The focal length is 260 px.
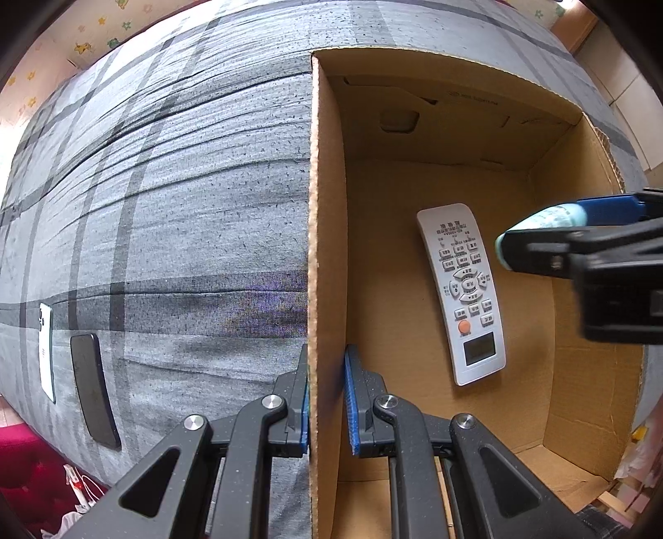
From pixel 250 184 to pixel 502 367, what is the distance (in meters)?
0.270

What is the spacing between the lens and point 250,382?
18.9 cm

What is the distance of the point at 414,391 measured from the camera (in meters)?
0.176

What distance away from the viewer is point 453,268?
0.166 metres

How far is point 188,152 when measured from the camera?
23.1 cm

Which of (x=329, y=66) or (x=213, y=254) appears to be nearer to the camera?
(x=329, y=66)

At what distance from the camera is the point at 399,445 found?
5.9 cm

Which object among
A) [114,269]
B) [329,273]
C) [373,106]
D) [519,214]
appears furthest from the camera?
[114,269]

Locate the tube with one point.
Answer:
(552, 217)

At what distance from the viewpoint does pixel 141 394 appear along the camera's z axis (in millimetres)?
194

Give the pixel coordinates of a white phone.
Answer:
(46, 348)

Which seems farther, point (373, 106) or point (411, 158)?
point (411, 158)

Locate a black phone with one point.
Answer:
(93, 373)

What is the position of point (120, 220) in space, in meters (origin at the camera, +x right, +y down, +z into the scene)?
(-0.251, -0.080, 0.226)

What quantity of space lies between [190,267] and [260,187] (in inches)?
3.83

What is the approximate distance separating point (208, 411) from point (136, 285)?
14.7 centimetres

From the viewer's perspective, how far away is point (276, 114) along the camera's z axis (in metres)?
0.225

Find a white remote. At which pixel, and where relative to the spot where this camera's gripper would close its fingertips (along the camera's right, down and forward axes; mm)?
(466, 290), offset (101, -31, 34)

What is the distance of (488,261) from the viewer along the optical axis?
0.605 feet

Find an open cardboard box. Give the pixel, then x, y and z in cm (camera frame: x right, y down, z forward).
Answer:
[327, 249], at (0.0, -1.4, 9.6)

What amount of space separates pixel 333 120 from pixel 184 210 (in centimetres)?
18.0

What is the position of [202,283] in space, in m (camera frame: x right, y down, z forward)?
(-0.110, -0.002, 0.206)
